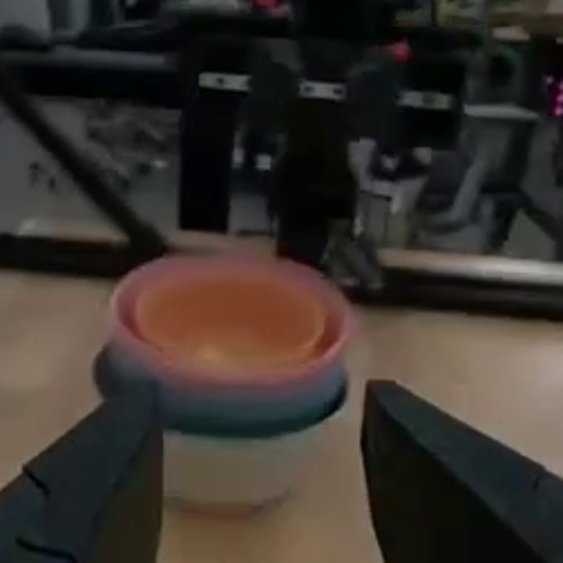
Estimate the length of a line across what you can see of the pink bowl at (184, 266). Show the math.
Real span ~ 14.9 cm
Edges: (110, 321), (351, 321)
Span in the image = 351 - 110 = 241 px
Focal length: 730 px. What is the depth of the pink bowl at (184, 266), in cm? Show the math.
Distance = focal length * real span / span in the image = 730 * 14.9 / 241 = 45.1 cm
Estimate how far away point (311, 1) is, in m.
0.510
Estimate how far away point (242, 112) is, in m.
0.519
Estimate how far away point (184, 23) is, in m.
0.994
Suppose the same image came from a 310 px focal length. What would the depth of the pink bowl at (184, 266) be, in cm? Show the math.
Distance = focal length * real span / span in the image = 310 * 14.9 / 241 = 19.2 cm
